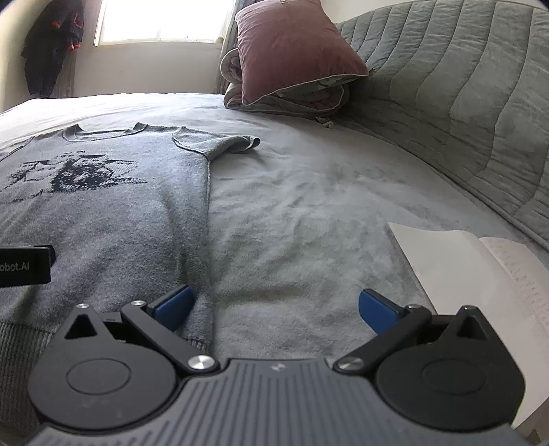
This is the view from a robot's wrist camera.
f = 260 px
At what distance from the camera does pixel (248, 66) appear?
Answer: about 0.697 m
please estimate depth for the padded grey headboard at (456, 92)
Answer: about 0.451 m
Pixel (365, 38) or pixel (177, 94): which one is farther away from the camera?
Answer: pixel (177, 94)
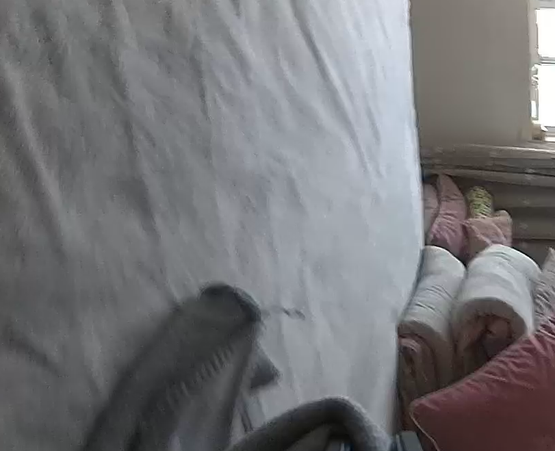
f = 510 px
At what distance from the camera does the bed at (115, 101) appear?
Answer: about 0.168 m
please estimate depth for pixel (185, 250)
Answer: about 0.213 m
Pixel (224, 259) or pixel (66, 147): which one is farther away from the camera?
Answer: pixel (224, 259)
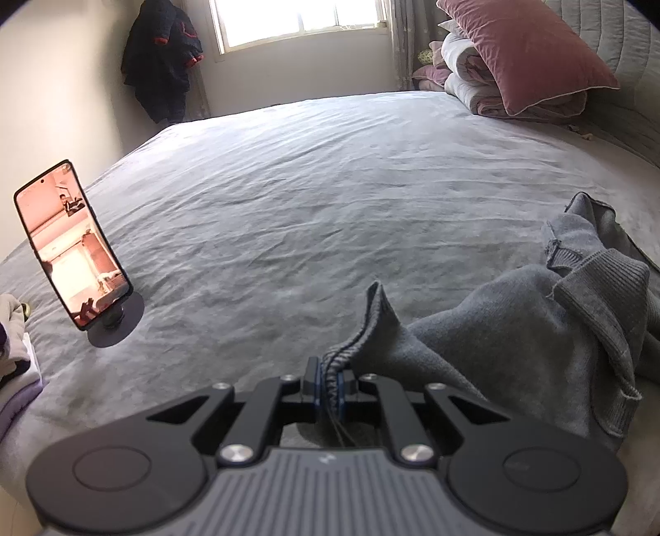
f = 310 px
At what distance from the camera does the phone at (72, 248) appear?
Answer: about 0.213 m
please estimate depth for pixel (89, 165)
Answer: about 1.381 m
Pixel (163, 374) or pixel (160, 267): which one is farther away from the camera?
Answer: pixel (160, 267)
